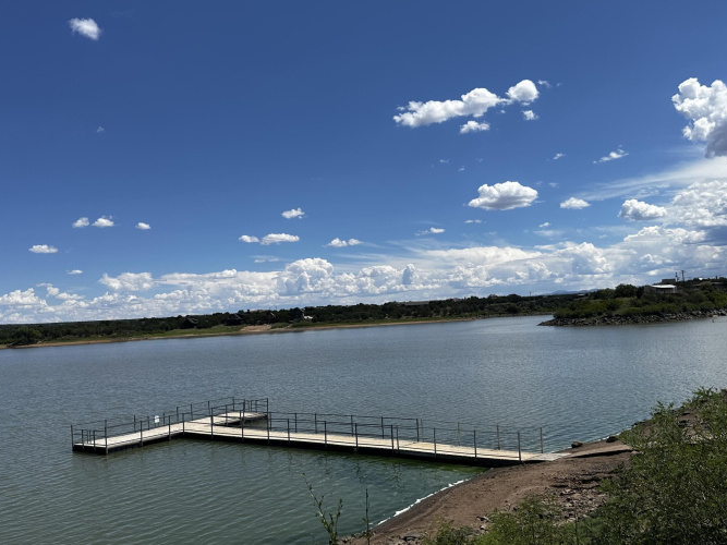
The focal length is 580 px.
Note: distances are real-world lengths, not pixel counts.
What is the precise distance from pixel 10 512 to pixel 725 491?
27.7 metres

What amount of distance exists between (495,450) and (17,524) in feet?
72.0

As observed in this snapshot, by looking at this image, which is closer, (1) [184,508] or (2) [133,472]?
(1) [184,508]

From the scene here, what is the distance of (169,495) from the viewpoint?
26823 mm

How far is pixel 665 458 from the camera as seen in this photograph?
35.6ft

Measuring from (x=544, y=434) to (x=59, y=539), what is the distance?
2563 centimetres

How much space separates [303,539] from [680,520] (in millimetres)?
14131

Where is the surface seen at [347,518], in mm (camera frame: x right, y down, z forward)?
(-670, 9844, 23273)

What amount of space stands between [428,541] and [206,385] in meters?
59.8

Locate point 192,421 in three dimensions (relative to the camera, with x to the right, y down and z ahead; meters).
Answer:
(-12.69, 11.07, 42.75)

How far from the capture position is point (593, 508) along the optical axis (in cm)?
1918

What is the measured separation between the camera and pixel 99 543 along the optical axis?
2135cm

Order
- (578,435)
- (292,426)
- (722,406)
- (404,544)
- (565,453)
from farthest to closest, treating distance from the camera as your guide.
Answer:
(292,426) → (578,435) → (565,453) → (404,544) → (722,406)

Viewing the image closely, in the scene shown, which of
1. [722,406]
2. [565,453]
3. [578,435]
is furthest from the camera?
[578,435]

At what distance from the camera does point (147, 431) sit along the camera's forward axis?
1598 inches

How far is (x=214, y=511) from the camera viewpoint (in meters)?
24.3

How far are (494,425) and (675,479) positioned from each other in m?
27.8

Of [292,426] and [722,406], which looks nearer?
[722,406]

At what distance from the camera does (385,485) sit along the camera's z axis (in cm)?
2708

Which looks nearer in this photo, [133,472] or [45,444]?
[133,472]

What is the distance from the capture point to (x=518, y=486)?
2339cm

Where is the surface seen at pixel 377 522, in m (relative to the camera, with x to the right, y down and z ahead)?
(0.53, 9.72, 22.63)

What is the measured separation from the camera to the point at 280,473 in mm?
29790
